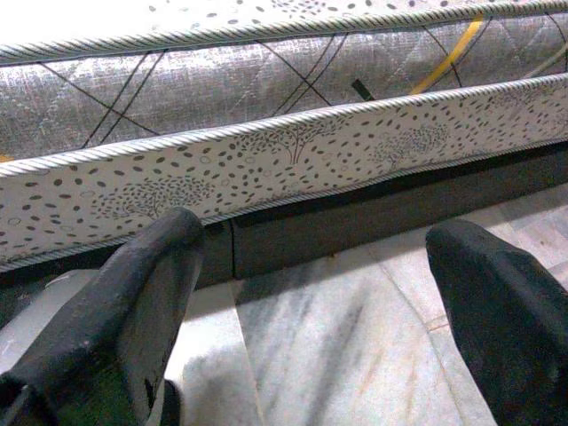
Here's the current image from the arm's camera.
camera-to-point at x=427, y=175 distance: 53.1 cm
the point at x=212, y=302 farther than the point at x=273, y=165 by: 24.2 cm
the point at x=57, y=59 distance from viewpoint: 23.1 cm
